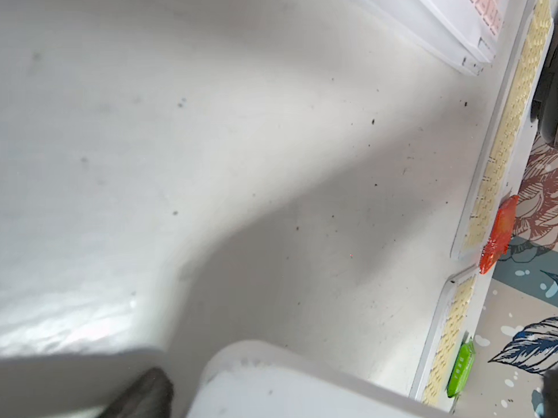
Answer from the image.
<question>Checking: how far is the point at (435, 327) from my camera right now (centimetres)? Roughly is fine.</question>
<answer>roughly 34 cm</answer>
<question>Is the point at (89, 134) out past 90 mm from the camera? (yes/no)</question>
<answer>no</answer>
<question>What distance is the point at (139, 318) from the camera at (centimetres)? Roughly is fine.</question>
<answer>roughly 9 cm</answer>
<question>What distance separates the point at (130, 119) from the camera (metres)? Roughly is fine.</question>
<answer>roughly 0.08 m</answer>
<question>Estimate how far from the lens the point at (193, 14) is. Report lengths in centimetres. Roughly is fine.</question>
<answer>roughly 8 cm</answer>
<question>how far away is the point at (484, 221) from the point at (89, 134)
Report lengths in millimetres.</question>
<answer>roughly 391 mm</answer>
